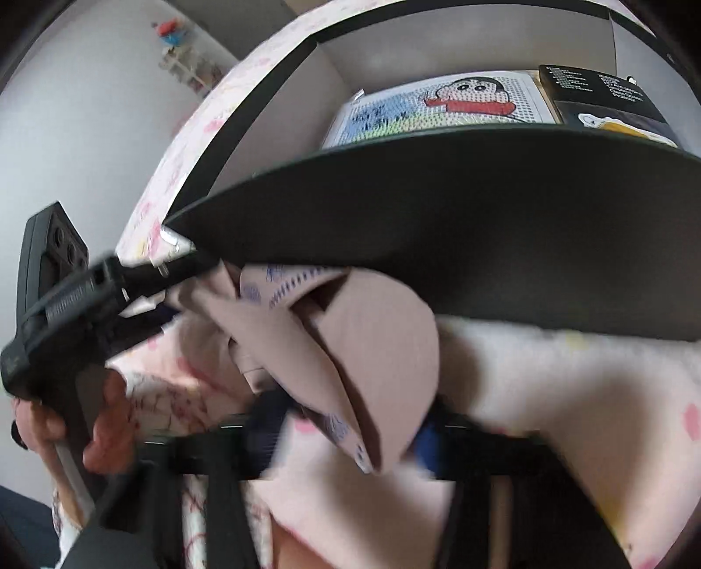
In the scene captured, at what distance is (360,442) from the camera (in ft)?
0.267

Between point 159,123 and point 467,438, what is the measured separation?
250.4 centimetres

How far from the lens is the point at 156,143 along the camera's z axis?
1464mm

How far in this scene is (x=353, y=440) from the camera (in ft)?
0.270

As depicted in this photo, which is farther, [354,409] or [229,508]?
[354,409]

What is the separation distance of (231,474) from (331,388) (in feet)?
0.144

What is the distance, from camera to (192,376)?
0.469 feet

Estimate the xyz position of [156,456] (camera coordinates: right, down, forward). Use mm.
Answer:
(-54, 44, 53)

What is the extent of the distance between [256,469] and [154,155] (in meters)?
2.352

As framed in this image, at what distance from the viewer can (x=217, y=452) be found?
0.058 metres

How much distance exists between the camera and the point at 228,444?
61 mm

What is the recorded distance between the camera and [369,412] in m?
0.085

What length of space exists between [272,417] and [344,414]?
2.4cm

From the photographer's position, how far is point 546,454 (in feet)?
0.167

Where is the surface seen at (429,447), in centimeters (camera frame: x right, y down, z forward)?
(2.5, 4.6, 7.2)

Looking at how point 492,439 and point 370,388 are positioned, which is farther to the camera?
point 370,388

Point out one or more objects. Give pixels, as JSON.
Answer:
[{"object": "black packet", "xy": [605, 96]}]
